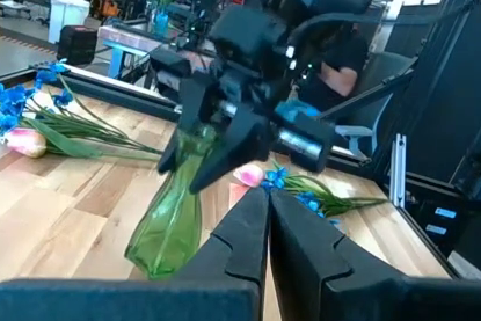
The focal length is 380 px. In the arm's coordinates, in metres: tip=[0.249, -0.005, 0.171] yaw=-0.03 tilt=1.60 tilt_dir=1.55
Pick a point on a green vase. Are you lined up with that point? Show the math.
Green vase: pixel (165, 241)
Where the gripper would land, going straight down: below the image
Gap right in the image ≈ -0.031 m
Gap up in the image ≈ 0.144 m
Image right, in the arm's axes = (cos(yaw), sin(yaw)) = (cos(-0.03), sin(-0.03)) = (1.000, -0.030)
Image up, in the arm's axes = (-sin(yaw), cos(yaw)) = (0.030, 1.000)
Move = gap right × image right + gap up × image up = -0.031 × (1.000, -0.030) + 0.144 × (0.030, 1.000) = (-0.027, 0.145) m
New position = tip + move = (0.249, -0.005) + (-0.027, 0.145) = (0.222, 0.140) m
Length of the move = √((-0.027)² + 0.145²) = 0.147 m
Lined up (within 0.02 m)? 0.147 ≥ 0.02, so no
